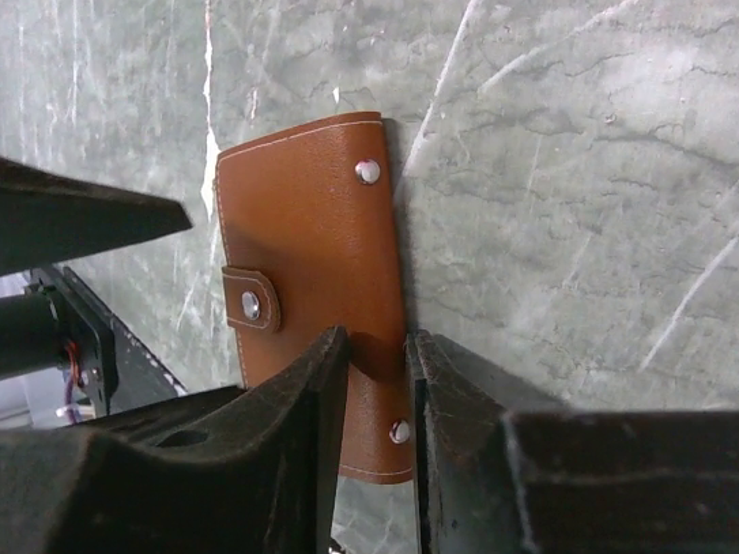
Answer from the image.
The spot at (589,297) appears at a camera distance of 112 millimetres.
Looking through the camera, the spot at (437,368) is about 111 millimetres away.
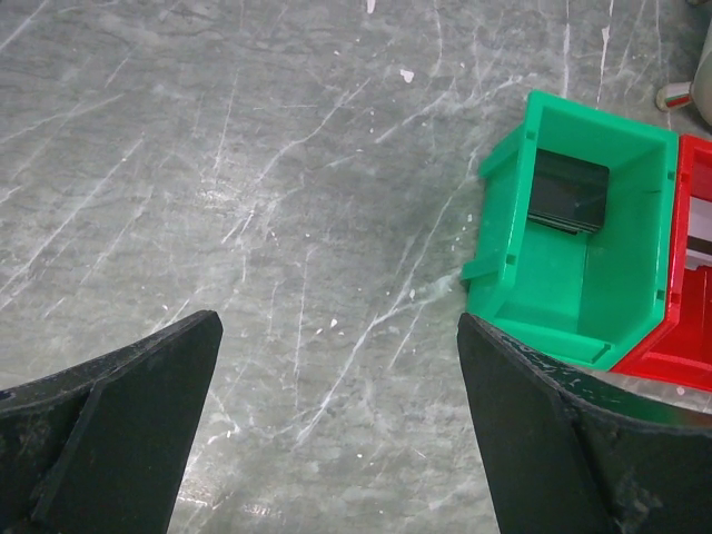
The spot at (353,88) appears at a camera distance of 369 millimetres.
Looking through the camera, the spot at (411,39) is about 383 millimetres away.
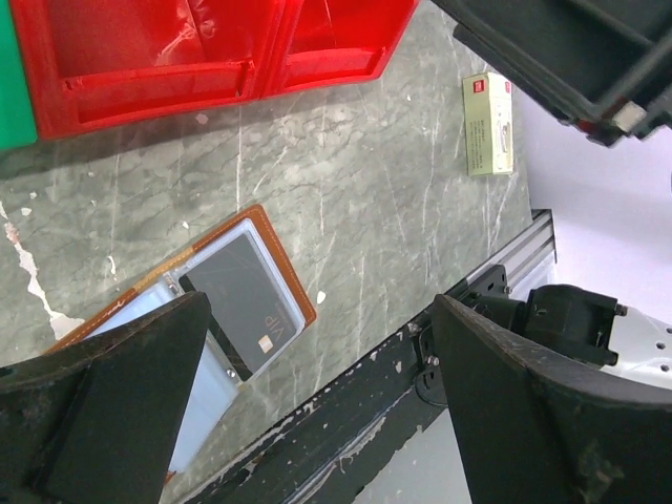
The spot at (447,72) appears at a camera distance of 450 millimetres.
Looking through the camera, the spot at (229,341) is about 267 millimetres away.
